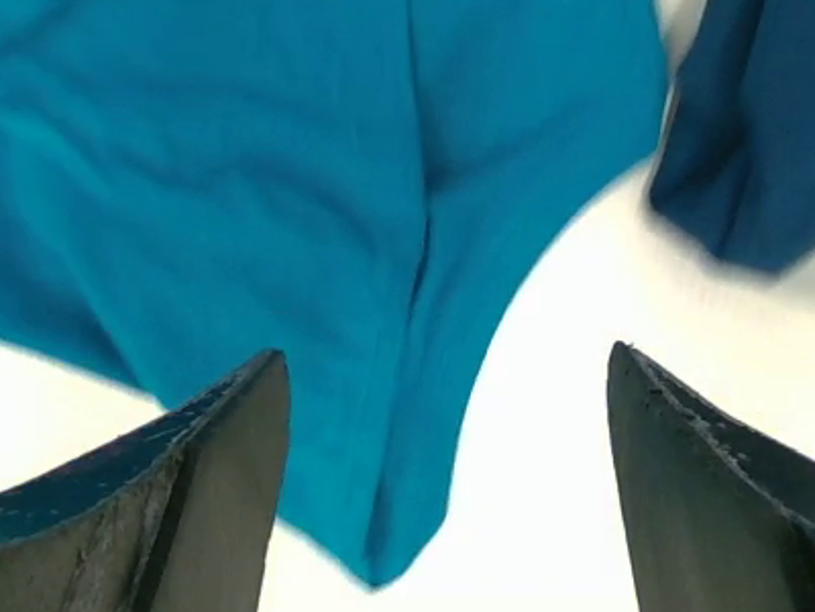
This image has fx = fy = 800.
required lateral move for the teal cloth at (227, 66) ... Left.
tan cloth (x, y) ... Not visible.
